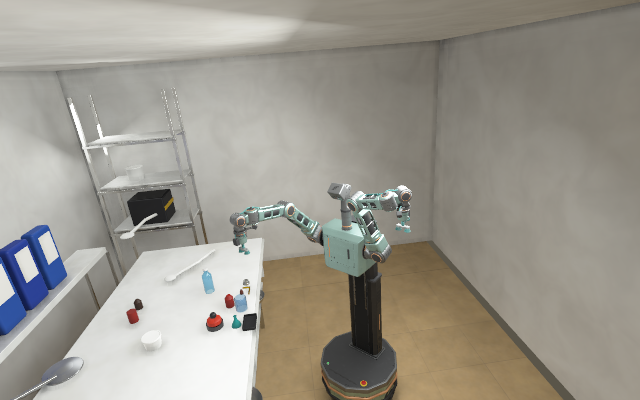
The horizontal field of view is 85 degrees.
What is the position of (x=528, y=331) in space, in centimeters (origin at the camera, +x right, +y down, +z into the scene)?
(169.7, 107.0, 285.7)

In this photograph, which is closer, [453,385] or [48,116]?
[453,385]

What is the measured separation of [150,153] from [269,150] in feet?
4.307

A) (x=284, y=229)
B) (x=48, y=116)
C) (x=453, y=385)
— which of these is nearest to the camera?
(x=453, y=385)

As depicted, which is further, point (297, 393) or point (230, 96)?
point (230, 96)

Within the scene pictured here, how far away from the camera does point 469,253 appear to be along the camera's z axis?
370.0 centimetres

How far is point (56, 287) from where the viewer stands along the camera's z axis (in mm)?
2424

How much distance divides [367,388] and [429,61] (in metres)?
3.321

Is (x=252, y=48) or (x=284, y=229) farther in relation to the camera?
(x=284, y=229)

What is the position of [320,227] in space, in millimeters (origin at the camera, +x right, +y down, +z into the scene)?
(3, 181, 2309)

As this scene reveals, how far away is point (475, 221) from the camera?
3.502 m

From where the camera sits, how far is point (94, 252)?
2.887 m

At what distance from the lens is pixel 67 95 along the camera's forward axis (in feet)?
11.861

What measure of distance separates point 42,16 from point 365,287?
6.899 feet

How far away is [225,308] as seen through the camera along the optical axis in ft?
7.468

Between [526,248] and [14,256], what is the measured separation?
351.1 cm

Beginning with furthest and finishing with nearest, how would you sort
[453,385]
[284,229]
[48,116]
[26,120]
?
[284,229], [48,116], [26,120], [453,385]

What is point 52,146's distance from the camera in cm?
335.3

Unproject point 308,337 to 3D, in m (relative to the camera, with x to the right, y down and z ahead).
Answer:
(-0.104, 1.246, 3.181)

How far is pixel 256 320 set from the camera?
2.125 m

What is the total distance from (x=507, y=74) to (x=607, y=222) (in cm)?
134.9

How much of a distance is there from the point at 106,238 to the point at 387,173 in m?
3.426

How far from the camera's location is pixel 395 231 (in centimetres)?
458.7
